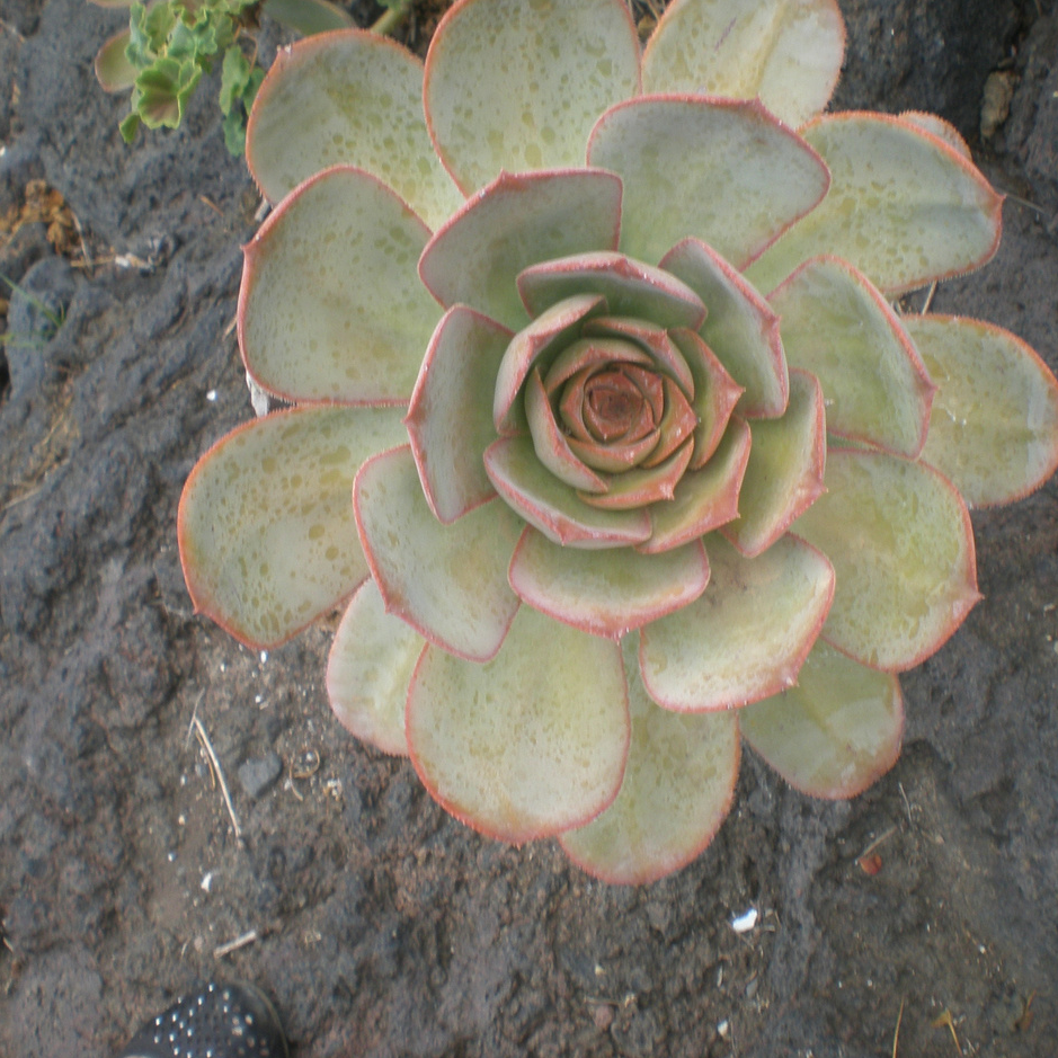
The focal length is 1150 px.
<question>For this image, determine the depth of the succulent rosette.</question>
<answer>469 millimeters.</answer>
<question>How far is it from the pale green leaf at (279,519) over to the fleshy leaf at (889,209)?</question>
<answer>287 millimeters.</answer>
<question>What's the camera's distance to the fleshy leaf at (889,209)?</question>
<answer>479 millimeters.</answer>
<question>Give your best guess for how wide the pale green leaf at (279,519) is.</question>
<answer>104 millimeters.</answer>
